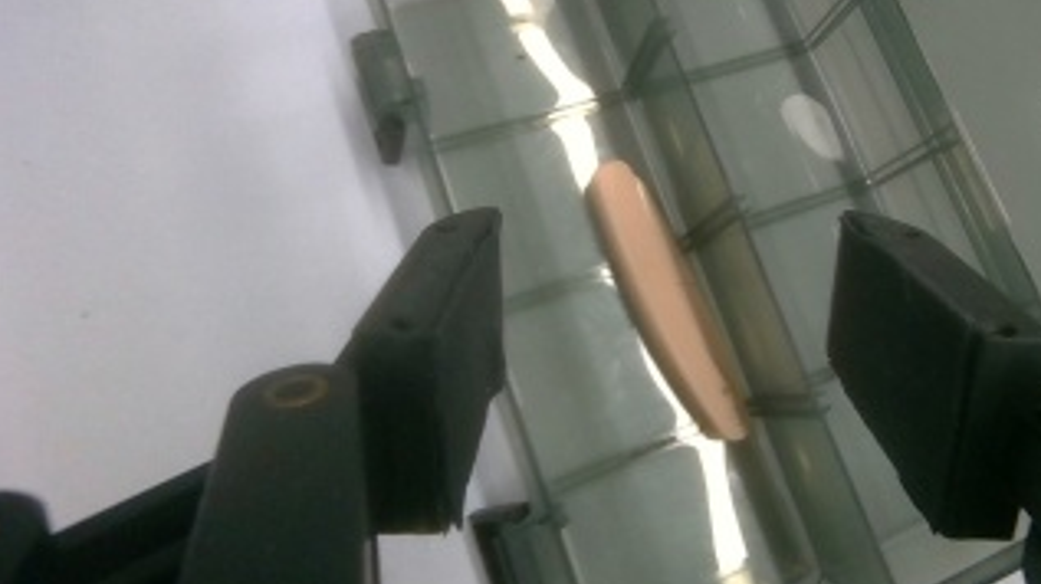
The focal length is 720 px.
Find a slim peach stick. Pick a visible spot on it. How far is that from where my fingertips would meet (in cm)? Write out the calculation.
Where the fingertips would meet: at (658, 268), depth ≈ 11.2 cm
Slim peach stick: at (664, 303), depth ≈ 18.6 cm
Ahead = object depth - fingertip depth = 18.6 - 11.2 = 7.4 cm
Right of the fingertips ≈ 0.8 cm
Down from the fingertips ≈ 1.5 cm
Straight-line distance = √(ahead² + right² + down²) = √(7.4² + 0.8² + 1.5²) = 7.6 cm
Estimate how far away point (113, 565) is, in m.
0.062
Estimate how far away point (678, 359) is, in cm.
18.3
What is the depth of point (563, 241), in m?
0.195
